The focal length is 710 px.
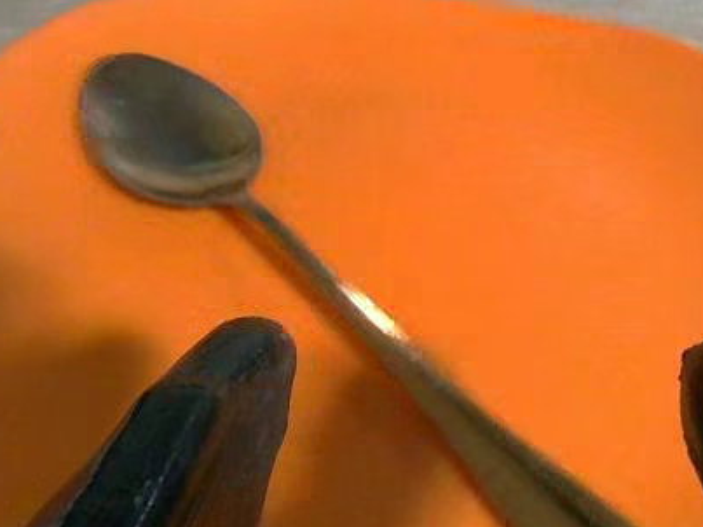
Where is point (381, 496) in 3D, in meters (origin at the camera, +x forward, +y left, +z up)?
(0.136, -0.006, -0.046)

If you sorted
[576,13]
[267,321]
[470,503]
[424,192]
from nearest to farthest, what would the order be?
[267,321]
[470,503]
[424,192]
[576,13]

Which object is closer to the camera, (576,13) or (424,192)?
(424,192)

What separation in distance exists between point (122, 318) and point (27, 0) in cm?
15.8

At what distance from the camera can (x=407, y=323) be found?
0.542 feet

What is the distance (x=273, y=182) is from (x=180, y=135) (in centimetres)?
2.8

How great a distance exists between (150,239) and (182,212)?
1.1cm

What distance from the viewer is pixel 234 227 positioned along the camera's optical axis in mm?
186

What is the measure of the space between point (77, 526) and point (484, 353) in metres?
0.112

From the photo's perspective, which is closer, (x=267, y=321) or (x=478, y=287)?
(x=267, y=321)

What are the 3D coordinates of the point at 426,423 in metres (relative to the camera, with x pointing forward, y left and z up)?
(0.146, -0.016, -0.034)

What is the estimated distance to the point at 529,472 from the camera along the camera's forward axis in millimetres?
137

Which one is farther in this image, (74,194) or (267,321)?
(74,194)

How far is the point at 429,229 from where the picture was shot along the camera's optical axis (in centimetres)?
18.6

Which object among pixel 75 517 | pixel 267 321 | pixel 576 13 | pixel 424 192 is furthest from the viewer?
pixel 576 13

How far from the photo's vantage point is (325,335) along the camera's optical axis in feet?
0.532

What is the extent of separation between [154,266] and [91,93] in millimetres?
61

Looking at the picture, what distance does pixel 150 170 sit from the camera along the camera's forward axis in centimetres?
19.2

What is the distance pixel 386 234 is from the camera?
0.605 ft

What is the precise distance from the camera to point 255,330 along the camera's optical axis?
0.097 metres

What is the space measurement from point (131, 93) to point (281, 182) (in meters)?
0.051

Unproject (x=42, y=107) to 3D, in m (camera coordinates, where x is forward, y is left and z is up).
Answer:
(0.208, 0.085, 0.043)

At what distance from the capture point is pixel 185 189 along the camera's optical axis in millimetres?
189
